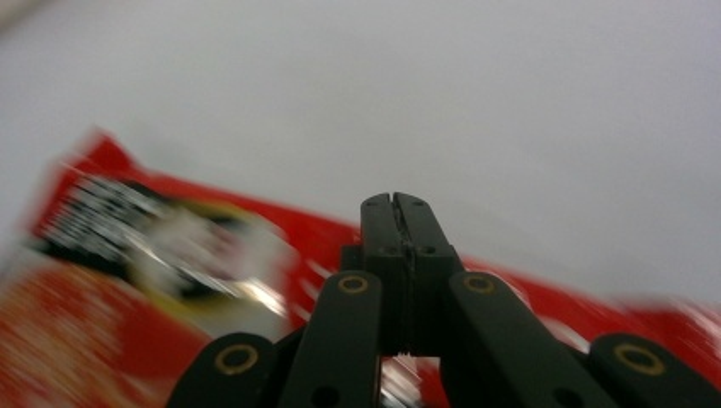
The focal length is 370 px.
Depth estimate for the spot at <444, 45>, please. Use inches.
7.6 in
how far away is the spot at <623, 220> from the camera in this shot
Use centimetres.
16.8 cm
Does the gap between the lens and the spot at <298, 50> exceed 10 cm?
yes
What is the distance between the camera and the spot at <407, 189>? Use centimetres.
16.5 cm
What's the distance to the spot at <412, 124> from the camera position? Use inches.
6.9 in
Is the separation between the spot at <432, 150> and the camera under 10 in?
yes
